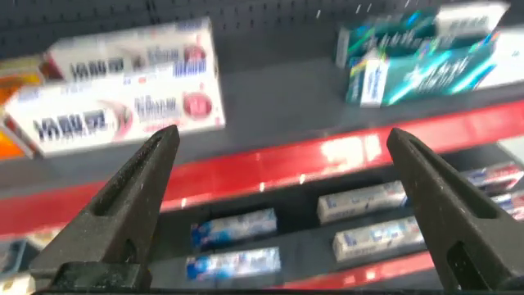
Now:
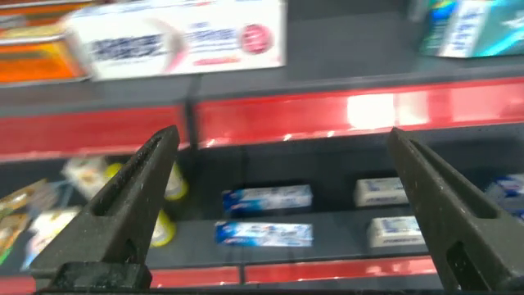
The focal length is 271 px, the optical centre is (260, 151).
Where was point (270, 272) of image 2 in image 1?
out of view
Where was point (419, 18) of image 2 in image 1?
[343, 64]
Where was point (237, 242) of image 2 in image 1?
[210, 275]
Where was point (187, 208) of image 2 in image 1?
[156, 248]
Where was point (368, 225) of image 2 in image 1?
[333, 241]
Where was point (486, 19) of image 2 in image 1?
[388, 74]
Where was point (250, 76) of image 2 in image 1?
[196, 137]
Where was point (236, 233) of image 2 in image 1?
[208, 267]
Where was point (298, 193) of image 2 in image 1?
[263, 218]
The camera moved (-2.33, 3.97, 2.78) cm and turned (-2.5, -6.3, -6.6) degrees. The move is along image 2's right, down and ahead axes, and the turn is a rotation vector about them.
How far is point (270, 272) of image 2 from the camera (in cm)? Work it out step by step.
Match in image 1: out of view, so can't triangulate
Estimated depth ≈ 56.4 cm
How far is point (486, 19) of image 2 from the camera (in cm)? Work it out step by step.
Match in image 1: (388, 74)
Lens distortion: small
Without the rotation = (388, 74) rotated by (2.5, 6.3, 6.6) degrees = (438, 74)
Parallax in y = 74 - 19 = 55 px
Pixels from centre = 74 - 151 = -77 px
Depth = (focal length · move down - pixels from centre · move ahead) / parallax = (271 · 3.97 - (-77) · 2.78) / 55 = (1075.87 - (-214.06)) / 55 = 1289.93 / 55 = 23.5 cm
